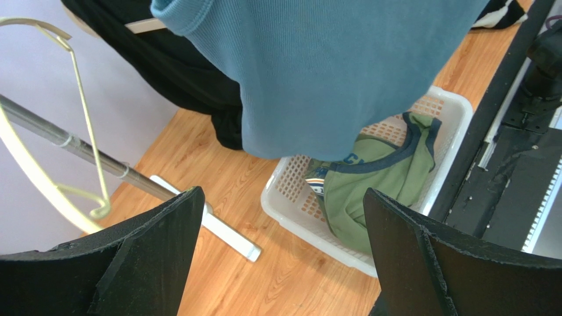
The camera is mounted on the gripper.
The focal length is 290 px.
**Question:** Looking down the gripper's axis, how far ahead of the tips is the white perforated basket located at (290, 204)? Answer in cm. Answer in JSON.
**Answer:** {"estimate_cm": 22.4}

